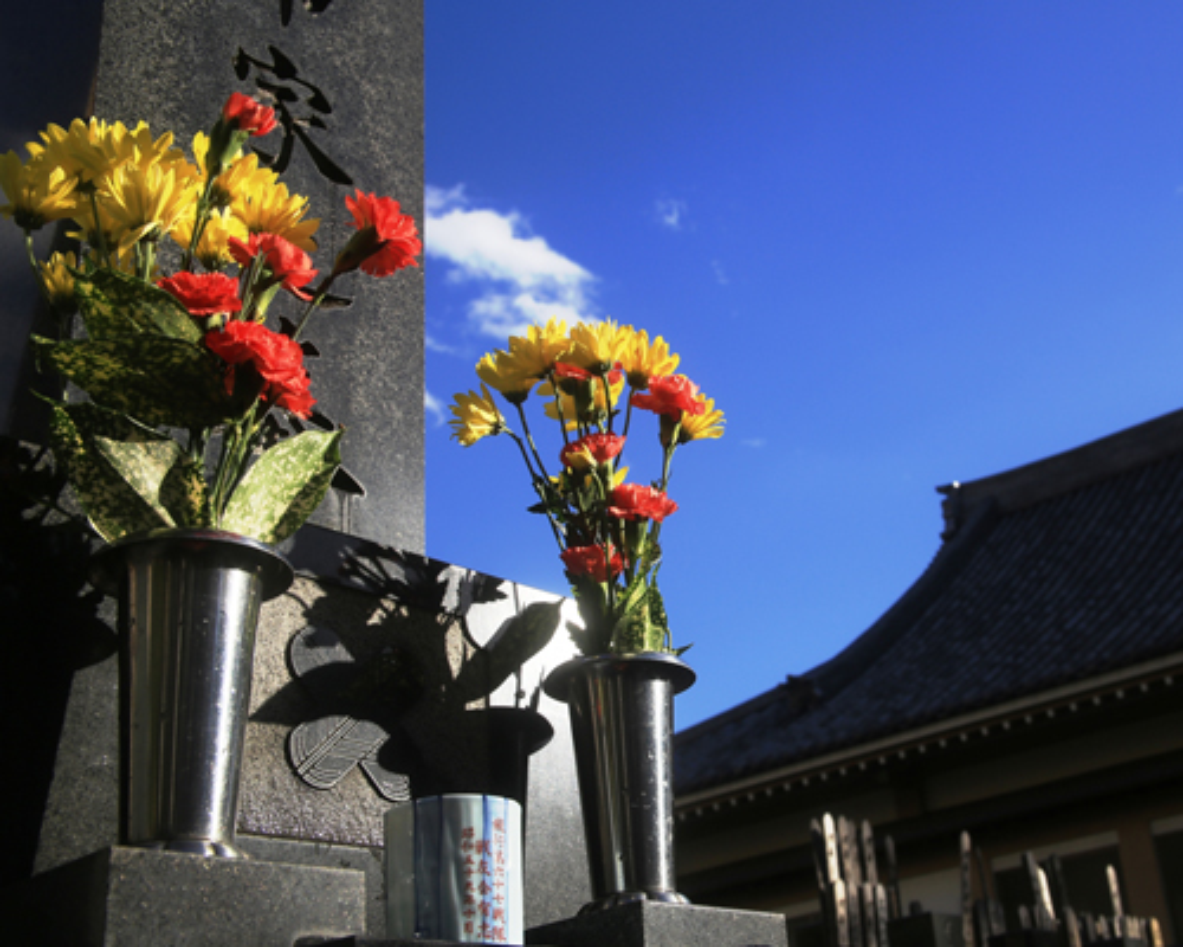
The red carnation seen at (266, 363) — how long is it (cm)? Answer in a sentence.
It comes to about 7.0 cm.
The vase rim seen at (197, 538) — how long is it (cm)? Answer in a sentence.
It comes to about 11.4 cm.
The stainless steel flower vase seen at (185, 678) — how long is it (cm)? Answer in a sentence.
It comes to about 18.4 cm.
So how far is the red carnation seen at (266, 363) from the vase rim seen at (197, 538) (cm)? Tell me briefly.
Just about 11.6 cm.
